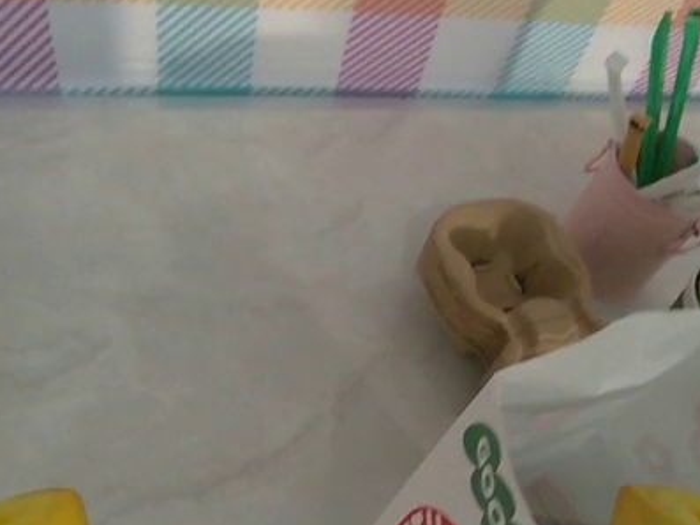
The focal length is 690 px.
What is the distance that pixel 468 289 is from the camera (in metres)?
0.465

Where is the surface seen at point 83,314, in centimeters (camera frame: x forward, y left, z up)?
(48.5, 18.8, -3.7)

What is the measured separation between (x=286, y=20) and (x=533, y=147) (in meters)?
0.272

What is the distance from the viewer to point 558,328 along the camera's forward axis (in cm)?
45.7

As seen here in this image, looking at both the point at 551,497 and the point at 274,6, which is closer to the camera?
the point at 551,497

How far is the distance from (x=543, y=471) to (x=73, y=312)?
0.328 meters

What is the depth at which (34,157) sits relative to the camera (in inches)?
22.04

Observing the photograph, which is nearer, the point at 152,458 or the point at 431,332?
the point at 152,458

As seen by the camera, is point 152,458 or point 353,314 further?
point 353,314

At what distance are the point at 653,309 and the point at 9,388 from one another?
0.506 meters

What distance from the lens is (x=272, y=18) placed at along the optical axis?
0.619 m

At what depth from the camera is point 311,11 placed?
623mm

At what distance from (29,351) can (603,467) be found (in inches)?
14.30

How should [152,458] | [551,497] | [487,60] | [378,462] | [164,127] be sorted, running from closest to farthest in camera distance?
[551,497], [152,458], [378,462], [164,127], [487,60]

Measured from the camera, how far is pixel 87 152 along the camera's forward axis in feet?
1.883

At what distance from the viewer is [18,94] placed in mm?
618

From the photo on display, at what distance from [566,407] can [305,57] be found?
0.495 meters

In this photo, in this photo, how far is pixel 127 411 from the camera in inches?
17.72

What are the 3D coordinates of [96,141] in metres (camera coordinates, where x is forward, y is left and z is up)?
(0.583, 0.215, 0.102)

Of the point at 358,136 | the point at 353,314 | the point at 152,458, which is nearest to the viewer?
the point at 152,458

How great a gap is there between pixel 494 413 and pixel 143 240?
393 mm

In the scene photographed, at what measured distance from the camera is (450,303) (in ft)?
1.572

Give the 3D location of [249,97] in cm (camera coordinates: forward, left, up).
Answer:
(67.0, 9.7, 16.0)
